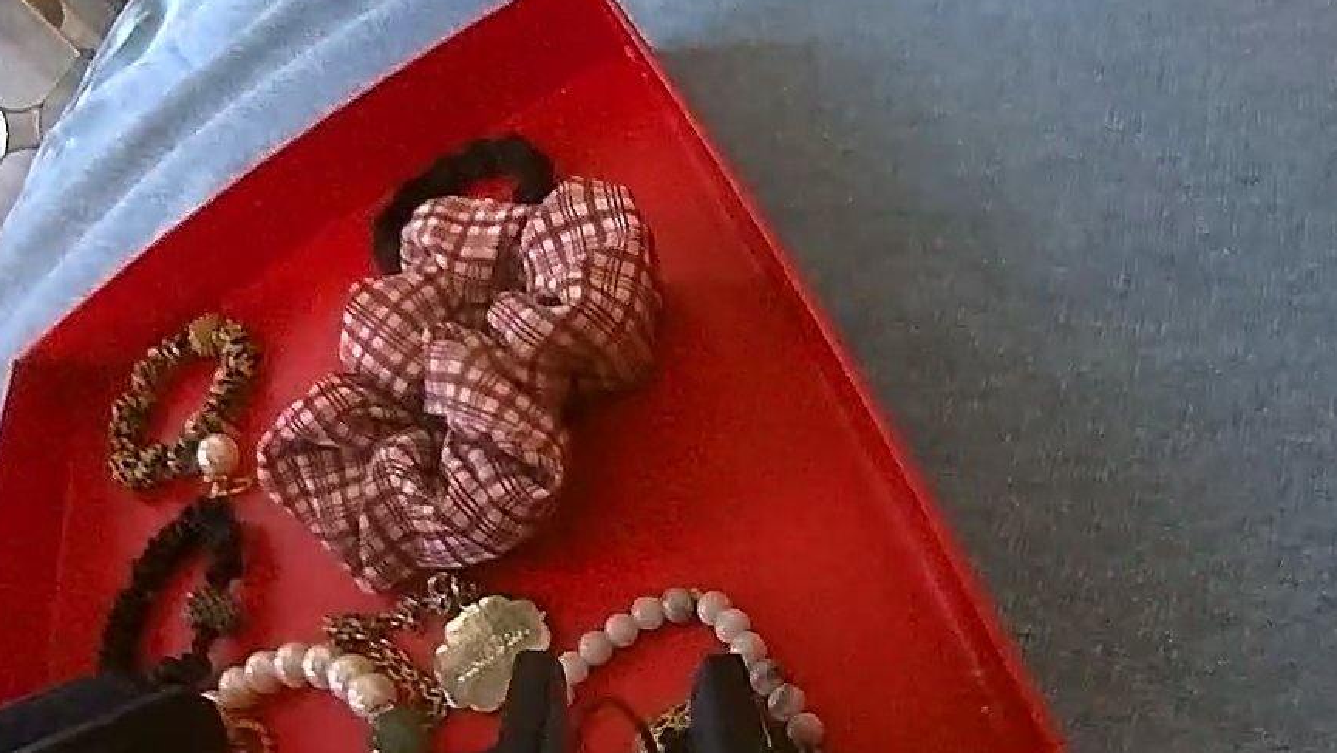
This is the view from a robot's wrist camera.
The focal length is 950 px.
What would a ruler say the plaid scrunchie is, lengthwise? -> 0.096 m.
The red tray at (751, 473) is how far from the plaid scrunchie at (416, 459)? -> 0.064 m.
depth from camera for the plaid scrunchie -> 0.181 m.
